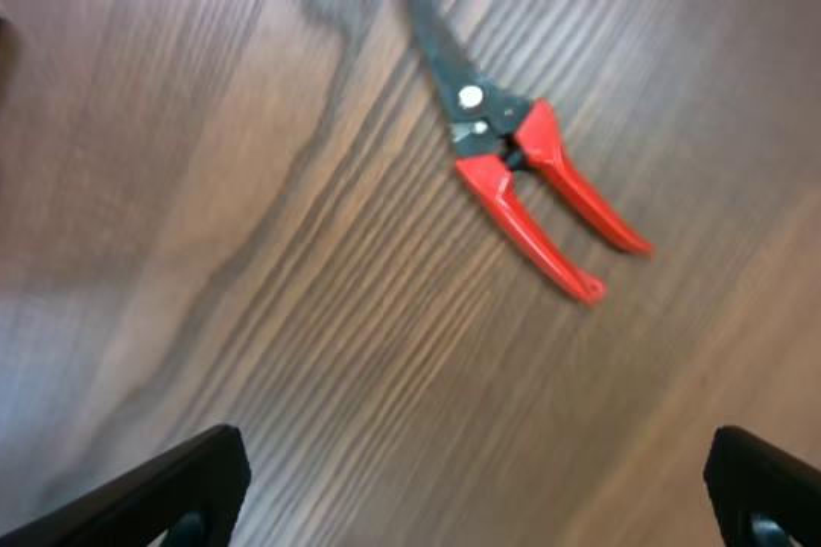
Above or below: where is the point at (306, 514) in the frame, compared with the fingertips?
Below
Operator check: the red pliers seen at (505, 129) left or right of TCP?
Right
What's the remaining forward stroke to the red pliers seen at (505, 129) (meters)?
Approximately 0.161 meters
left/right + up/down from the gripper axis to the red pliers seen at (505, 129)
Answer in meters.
0.012 meters right, 0.033 meters up
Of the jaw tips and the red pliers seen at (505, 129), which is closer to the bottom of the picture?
The jaw tips
